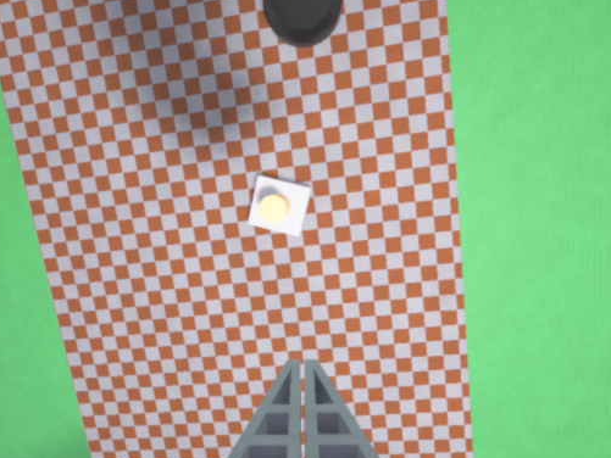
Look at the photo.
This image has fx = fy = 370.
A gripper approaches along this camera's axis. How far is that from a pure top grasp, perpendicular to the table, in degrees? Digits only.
11
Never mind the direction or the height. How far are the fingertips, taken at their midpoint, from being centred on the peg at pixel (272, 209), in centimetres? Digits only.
6.6
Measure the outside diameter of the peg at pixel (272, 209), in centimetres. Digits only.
3.0
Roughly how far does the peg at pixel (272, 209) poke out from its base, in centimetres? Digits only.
4.0
